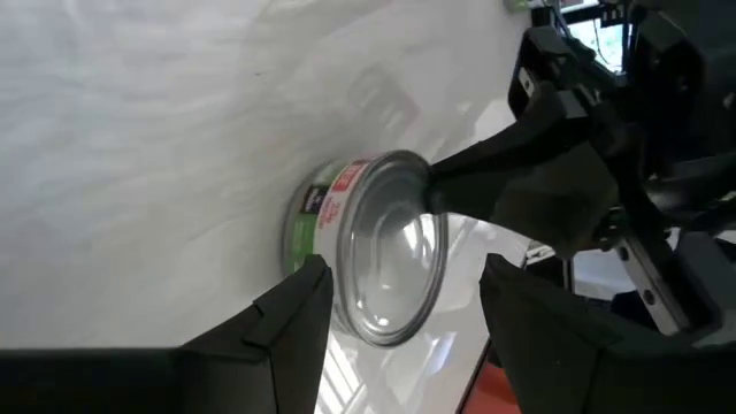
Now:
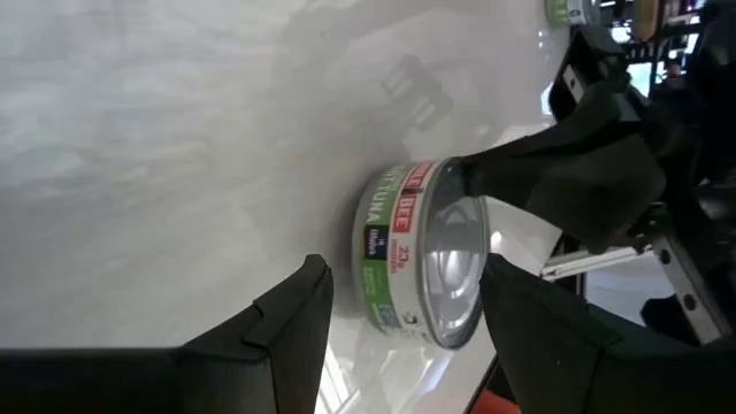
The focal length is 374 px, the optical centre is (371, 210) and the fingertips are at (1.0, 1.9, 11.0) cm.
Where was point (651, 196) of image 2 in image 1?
[607, 203]
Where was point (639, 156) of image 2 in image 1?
[590, 168]
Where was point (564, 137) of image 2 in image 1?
[520, 134]
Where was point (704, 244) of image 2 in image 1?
[659, 240]
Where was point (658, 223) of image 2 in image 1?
[618, 227]
